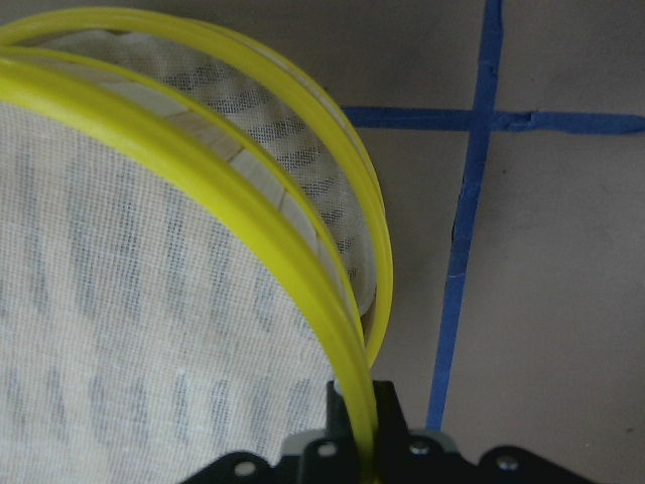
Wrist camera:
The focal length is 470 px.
Operator: How much farther from the viewer is point column 457, row 301 than point column 291, row 29, in mm? Just the number.
Robot: 49
Operator: Camera distance of point column 59, row 274, in mm? Just the number.
Robot: 166
Operator: Point column 540, row 325 — depth, in mm? Just the number.
Robot: 268
Operator: From where the camera stands, is point column 460, row 427 or point column 598, row 209 closer?
Robot: point column 598, row 209
Operator: What distance separates point column 371, row 163 from the camera, in mm? Just the number.
Robot: 225
